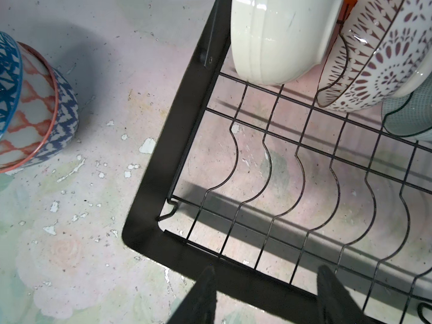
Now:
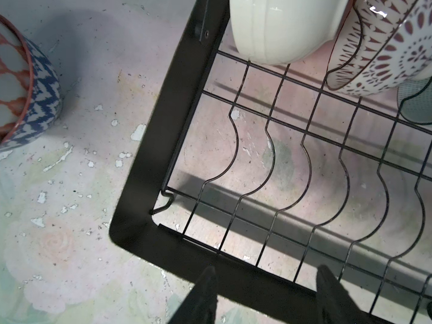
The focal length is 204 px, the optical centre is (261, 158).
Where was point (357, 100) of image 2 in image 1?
[345, 115]
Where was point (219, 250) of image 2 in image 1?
[220, 254]
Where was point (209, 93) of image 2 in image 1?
[211, 110]
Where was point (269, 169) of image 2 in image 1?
[266, 178]
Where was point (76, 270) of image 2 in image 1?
[84, 276]
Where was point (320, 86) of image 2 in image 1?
[312, 103]
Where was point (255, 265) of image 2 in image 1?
[254, 268]
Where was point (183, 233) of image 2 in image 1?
[187, 239]
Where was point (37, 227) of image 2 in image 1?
[49, 234]
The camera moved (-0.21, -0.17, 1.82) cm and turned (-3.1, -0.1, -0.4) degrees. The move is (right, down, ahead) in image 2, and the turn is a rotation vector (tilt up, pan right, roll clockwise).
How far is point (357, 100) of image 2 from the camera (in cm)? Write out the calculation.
Match in image 1: (345, 115)
Lens distortion: small
Corrected for the turn = (345, 115) rotated by (3.1, 0.1, 0.4) degrees = (347, 104)
Parallax in x = 347 - 357 = -10 px
Pixels from centre = 347 - 261 = 86 px
Depth = (focal length * move right - pixels from centre * move ahead) / parallax = (204 * (-0.21) - 86 * 1.82) / (-10) = (-42.84 - 156.52) / (-10) = -199.36 / (-10) = 19.9 cm
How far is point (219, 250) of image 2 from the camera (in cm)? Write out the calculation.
Match in image 1: (220, 254)
Lens distortion: small, but non-square pixels can throw off triangulation
Depth by eye: about 20.5 cm
